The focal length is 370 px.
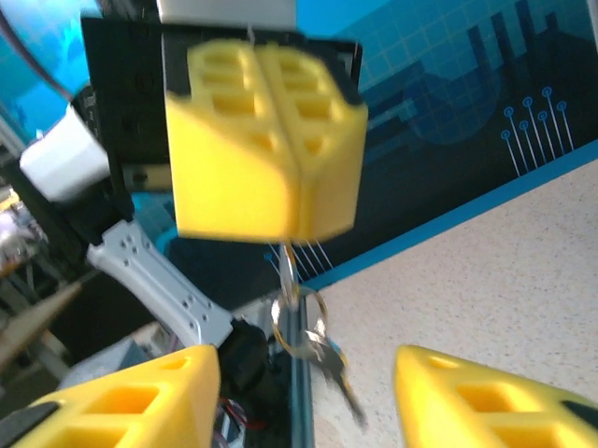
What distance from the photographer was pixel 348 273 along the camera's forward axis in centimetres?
76.3

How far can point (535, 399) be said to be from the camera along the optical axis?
0.064 metres

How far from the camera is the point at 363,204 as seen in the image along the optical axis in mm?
761

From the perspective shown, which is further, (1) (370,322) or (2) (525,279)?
(1) (370,322)

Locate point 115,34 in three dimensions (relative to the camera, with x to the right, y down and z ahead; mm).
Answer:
(-60, -63, 117)

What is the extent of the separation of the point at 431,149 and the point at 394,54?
0.192 metres

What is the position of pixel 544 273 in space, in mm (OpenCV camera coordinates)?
(333, 63, 494)

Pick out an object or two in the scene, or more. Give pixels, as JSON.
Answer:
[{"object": "small ring", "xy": [299, 317]}, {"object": "dark key", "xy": [329, 363]}]

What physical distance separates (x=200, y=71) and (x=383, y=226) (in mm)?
718

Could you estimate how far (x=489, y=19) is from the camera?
2.066ft

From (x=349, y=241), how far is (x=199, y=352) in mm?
719

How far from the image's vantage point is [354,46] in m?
0.151

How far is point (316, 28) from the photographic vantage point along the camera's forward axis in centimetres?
63.0

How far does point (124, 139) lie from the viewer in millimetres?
135

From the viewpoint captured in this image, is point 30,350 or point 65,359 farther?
point 65,359

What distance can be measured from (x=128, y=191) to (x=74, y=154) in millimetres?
232

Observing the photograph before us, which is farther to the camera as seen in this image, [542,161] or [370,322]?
[542,161]

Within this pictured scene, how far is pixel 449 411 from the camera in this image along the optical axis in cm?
6.1
